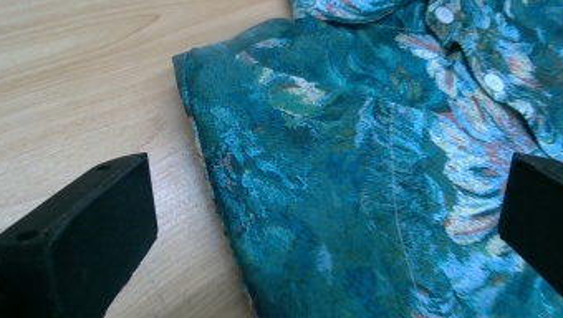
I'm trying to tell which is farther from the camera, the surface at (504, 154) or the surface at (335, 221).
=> the surface at (504, 154)
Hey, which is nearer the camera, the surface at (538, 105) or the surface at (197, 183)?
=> the surface at (197, 183)
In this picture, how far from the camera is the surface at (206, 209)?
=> around 152 mm
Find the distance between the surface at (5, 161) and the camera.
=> around 147 mm
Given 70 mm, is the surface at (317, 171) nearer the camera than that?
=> no
